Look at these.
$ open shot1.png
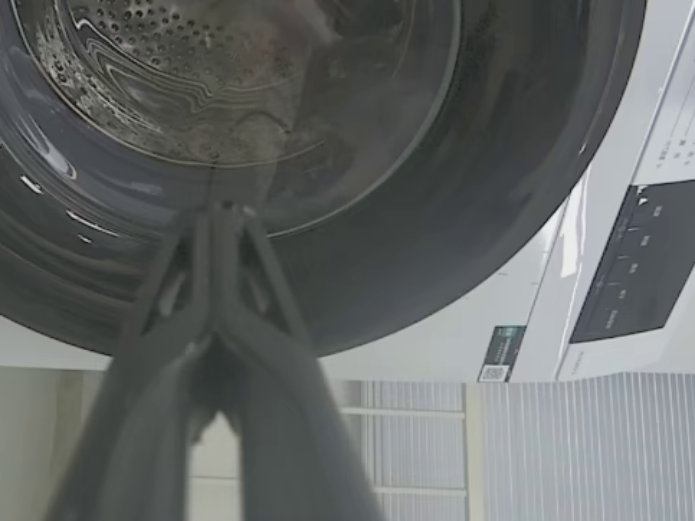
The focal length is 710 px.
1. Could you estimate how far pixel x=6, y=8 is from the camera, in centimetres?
42.9cm
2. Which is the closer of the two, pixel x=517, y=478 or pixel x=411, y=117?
pixel x=411, y=117
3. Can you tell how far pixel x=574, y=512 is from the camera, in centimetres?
231.2cm
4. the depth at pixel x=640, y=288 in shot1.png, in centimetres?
59.6cm
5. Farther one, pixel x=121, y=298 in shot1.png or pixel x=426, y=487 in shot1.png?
pixel x=426, y=487 in shot1.png
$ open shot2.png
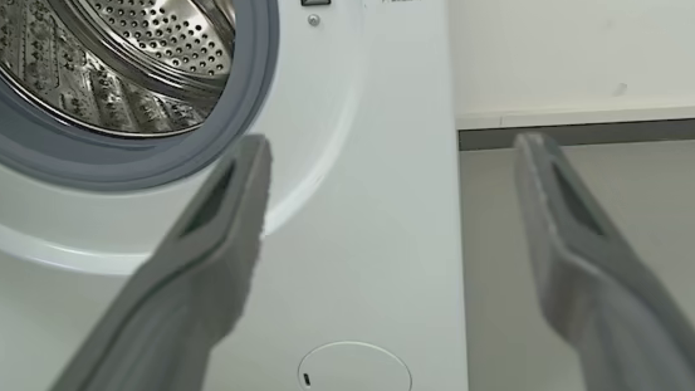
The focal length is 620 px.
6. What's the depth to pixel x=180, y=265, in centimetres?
8.6cm
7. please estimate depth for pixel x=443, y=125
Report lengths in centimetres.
47.0cm
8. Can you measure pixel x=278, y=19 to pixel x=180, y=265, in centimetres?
40.5cm
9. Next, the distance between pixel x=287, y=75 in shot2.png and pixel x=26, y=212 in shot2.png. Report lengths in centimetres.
29.5cm
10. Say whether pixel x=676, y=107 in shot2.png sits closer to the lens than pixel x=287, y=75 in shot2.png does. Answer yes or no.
no
